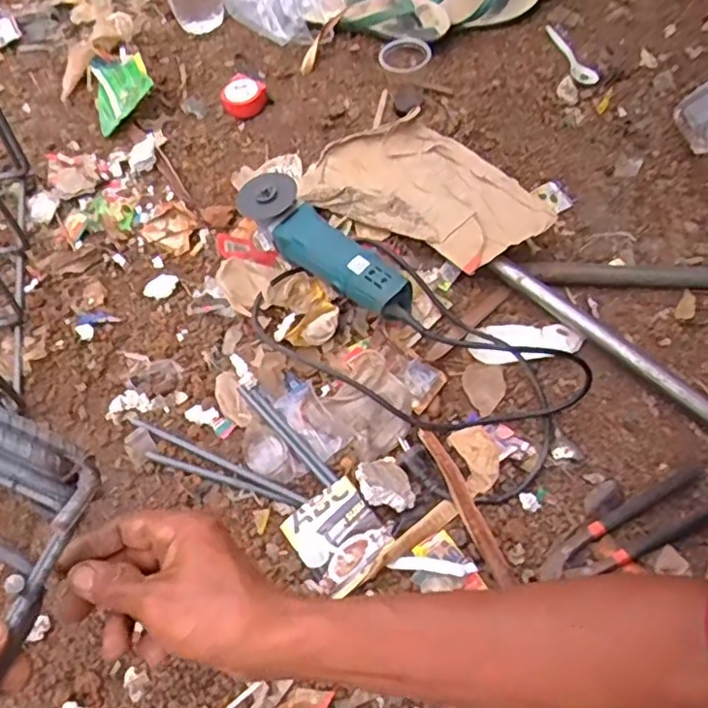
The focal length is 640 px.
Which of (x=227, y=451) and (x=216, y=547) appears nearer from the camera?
(x=216, y=547)

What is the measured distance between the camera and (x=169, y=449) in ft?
2.274

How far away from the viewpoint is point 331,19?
3.408ft

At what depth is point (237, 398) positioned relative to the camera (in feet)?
2.336

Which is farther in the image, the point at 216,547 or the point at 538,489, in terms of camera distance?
the point at 538,489

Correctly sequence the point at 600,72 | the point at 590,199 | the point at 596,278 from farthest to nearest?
the point at 600,72, the point at 590,199, the point at 596,278

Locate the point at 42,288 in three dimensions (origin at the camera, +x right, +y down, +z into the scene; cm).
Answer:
(-38.8, -8.2, 79.3)

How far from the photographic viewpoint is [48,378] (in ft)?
2.398

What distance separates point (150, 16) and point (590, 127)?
0.742 m

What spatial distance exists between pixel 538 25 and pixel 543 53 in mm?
64

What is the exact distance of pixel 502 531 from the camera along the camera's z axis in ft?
2.065

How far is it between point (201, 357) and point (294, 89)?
48.2cm

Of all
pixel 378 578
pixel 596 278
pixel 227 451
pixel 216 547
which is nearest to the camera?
pixel 216 547

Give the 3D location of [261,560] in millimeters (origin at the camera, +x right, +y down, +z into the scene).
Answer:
(-92, 204, 630)

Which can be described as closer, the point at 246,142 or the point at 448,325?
the point at 448,325

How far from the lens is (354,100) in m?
0.973

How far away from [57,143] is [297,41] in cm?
40.9

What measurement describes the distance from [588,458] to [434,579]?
21.2 cm

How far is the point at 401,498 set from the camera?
2.063ft

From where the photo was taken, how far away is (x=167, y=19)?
1081 millimetres

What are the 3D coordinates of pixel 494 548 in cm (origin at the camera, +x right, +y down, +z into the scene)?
(13.7, 19.0, 62.3)

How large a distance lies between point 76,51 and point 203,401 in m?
0.678

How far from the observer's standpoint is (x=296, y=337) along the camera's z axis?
757mm
